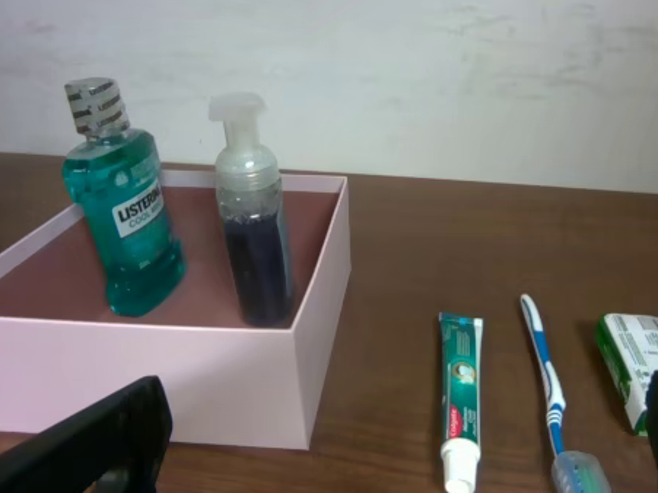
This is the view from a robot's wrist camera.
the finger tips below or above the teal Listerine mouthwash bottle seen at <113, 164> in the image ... below
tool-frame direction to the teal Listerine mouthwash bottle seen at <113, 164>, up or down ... down
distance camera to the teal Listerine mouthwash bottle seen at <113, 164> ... 32 cm
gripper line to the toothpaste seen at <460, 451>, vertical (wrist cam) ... down: 15 cm
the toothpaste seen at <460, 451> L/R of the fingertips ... right
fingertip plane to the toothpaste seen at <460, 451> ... 11 cm
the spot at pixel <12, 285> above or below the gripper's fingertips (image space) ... above
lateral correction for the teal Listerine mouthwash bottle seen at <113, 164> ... left: 19 cm
